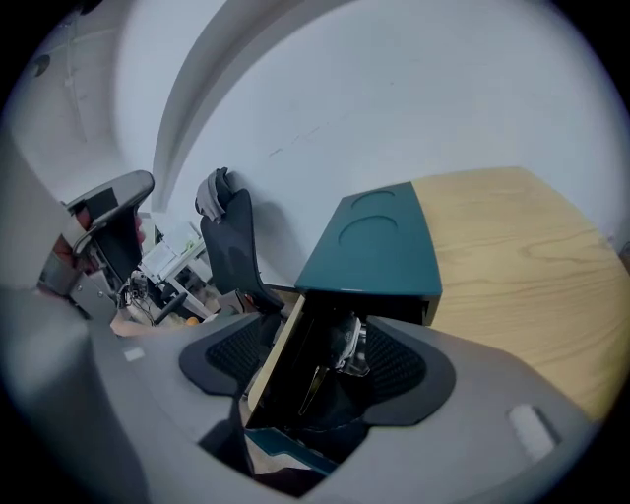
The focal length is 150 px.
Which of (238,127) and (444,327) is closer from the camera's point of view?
(444,327)

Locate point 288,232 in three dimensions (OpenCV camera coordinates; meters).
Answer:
(-0.147, -0.090, 0.803)

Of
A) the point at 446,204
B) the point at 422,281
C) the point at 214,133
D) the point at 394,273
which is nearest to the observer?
the point at 422,281

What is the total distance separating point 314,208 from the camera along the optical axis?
640mm

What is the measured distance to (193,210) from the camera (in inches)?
44.29

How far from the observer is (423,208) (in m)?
0.303

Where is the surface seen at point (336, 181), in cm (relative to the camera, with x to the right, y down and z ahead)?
(7.6, -25.2, 52.4)

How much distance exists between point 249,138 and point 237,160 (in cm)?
14.7

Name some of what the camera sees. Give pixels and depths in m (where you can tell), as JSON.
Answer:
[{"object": "teal box-shaped container", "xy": [378, 241], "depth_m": 0.181}, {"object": "black office chair", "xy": [231, 246], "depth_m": 0.687}, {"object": "light wooden table", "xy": [511, 266]}]

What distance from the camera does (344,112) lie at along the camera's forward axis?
357mm

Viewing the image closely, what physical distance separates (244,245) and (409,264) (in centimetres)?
65.6

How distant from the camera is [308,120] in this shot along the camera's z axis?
409mm

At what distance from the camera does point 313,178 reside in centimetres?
55.0

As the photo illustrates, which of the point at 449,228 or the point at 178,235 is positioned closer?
the point at 449,228

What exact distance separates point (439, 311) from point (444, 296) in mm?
24

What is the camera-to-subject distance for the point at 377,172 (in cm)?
44.5

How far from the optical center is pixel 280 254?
0.973 metres

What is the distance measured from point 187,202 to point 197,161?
57.7 centimetres
